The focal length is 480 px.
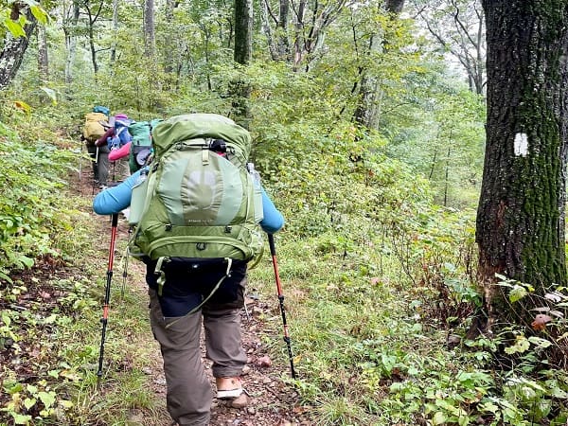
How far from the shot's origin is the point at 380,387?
369cm

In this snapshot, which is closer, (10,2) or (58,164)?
(10,2)

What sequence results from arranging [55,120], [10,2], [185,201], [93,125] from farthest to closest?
[55,120]
[93,125]
[10,2]
[185,201]

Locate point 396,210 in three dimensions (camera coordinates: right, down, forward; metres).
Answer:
(1.94, -0.04, 8.19)

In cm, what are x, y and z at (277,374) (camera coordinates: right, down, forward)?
(-5, 141, 417)

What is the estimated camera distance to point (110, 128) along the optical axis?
9.12 meters

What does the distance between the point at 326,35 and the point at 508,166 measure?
9.82 m

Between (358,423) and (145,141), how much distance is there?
529cm

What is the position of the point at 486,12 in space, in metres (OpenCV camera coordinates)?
(1.69, -1.67, 3.94)

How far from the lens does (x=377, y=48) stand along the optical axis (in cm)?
1109

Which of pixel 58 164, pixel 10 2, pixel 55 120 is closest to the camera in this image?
pixel 10 2

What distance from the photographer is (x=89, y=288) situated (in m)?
4.98

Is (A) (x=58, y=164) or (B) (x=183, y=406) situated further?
(A) (x=58, y=164)

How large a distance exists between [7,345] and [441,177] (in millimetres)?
15385

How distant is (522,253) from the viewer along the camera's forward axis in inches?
148

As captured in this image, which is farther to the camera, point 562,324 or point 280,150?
point 280,150

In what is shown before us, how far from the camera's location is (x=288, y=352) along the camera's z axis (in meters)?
4.24

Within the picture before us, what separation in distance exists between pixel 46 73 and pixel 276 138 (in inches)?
601

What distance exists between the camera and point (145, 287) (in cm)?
562

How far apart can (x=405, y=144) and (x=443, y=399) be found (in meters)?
16.1

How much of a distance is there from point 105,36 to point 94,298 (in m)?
26.4

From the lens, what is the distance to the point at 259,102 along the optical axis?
9.86 m

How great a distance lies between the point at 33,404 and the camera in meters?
3.11
